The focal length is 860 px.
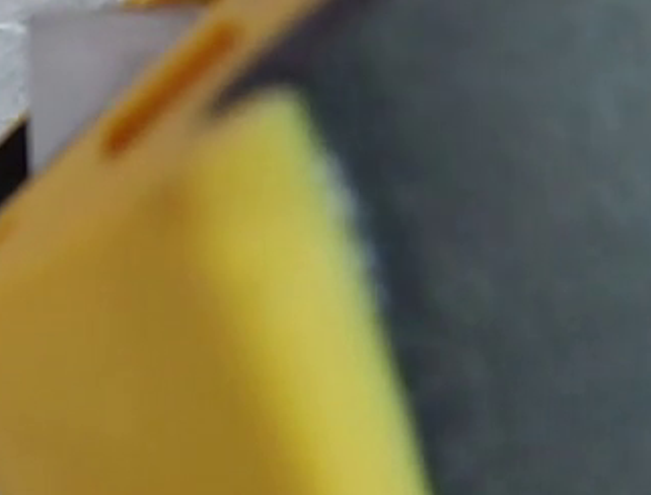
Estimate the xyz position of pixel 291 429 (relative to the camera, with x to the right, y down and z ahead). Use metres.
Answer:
(-0.001, 0.007, 0.034)

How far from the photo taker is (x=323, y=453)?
0.110 ft

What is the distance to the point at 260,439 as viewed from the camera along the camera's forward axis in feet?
0.11

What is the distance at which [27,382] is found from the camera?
44mm

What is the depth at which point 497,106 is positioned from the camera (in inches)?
1.18

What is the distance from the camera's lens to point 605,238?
32mm

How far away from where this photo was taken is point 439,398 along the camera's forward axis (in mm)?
33

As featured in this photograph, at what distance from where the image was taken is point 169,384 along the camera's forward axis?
0.121ft

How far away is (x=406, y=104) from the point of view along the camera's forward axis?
0.097ft

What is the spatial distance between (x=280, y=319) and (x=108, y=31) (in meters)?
0.03

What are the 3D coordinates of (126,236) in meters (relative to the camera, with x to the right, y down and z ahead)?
(-0.008, 0.000, 0.033)

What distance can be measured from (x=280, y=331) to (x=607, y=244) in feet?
0.04

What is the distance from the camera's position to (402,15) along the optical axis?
28 millimetres

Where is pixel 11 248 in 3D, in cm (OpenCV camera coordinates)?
(-1.6, 0.0, 4.3)

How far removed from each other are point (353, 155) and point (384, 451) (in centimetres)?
1.2
